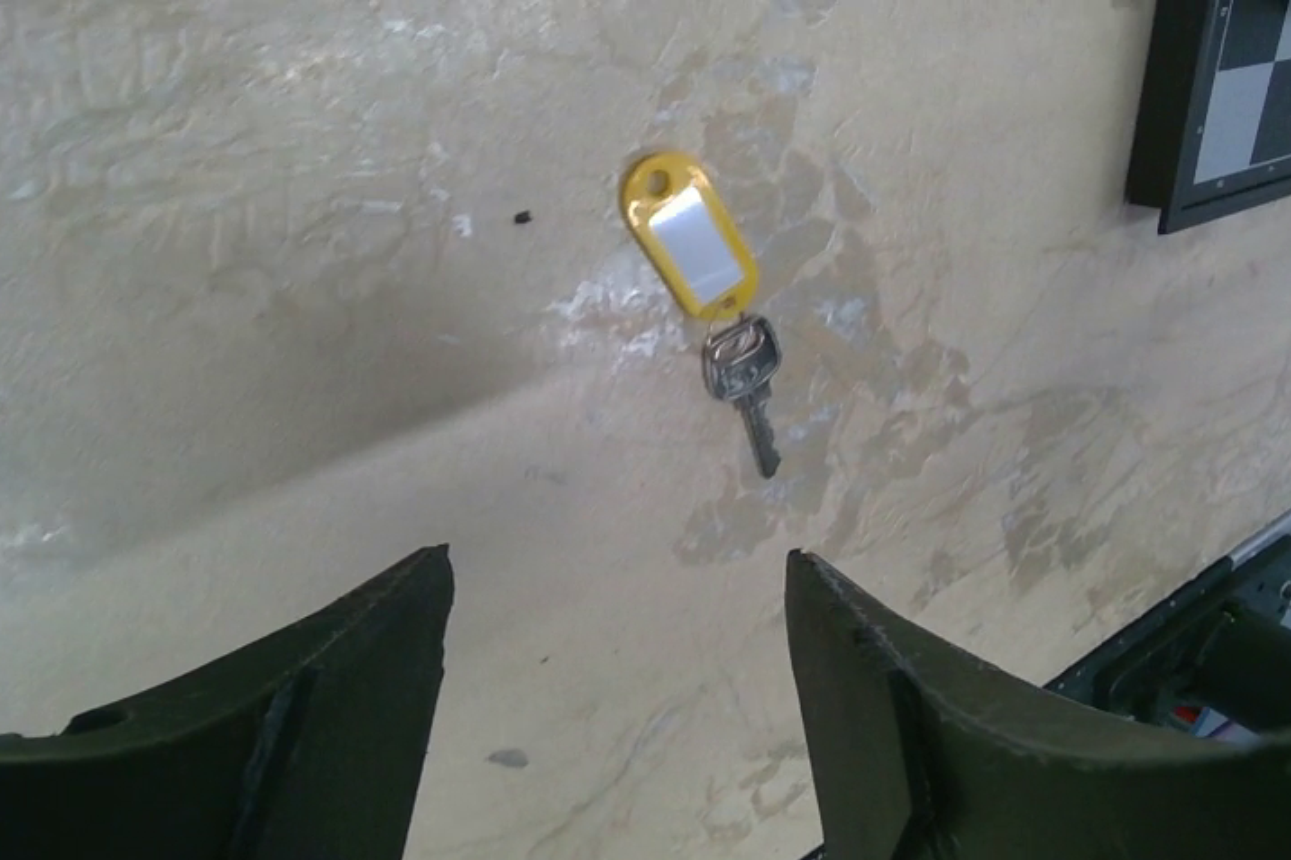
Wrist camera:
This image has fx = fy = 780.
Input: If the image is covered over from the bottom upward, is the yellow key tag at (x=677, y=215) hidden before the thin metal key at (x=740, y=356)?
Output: No.
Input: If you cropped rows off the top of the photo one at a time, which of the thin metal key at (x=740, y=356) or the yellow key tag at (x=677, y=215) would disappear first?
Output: The yellow key tag.
